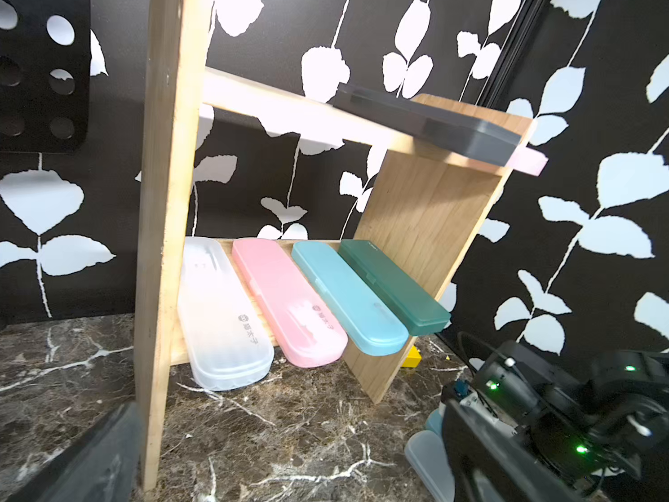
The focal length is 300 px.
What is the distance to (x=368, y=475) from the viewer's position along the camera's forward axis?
0.460 metres

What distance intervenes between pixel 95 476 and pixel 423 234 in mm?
475

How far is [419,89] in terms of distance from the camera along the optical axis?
70.5 cm

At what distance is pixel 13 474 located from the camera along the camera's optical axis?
29.5cm

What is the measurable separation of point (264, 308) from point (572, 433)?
32.0 centimetres

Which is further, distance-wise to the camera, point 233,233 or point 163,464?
point 233,233

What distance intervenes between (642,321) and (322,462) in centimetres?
63.1

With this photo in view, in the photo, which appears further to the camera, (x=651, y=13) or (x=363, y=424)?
(x=651, y=13)

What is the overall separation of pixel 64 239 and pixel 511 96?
0.998m

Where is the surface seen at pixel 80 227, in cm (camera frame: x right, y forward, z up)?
(-41.7, 44.5, 3.6)

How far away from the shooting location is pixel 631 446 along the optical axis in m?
0.289

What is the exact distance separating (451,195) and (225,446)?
463 millimetres

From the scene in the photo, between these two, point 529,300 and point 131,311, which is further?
point 529,300

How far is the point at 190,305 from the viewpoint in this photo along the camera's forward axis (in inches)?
11.33

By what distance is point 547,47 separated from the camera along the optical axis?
74.4 cm

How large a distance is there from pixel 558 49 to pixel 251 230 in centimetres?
76.8

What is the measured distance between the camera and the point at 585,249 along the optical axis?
2.282 ft

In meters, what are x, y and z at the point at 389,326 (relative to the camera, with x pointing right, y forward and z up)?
(0.062, 0.376, -0.085)

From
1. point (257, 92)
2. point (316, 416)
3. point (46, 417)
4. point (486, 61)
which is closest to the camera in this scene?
point (257, 92)

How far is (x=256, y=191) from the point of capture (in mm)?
599

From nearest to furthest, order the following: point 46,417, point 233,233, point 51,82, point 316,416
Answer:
1. point 51,82
2. point 46,417
3. point 316,416
4. point 233,233

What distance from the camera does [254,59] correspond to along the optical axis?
1.571 feet

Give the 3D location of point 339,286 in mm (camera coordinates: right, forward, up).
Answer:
(4, 415, -44)
